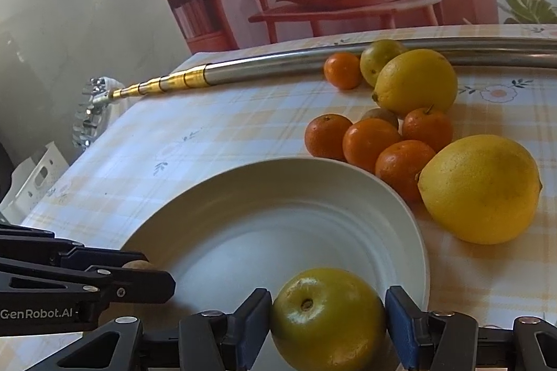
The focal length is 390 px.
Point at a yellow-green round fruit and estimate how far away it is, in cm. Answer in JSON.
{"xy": [328, 322], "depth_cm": 12.1}
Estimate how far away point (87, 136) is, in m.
0.64
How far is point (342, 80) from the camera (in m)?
0.36
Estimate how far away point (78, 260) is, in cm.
19.6
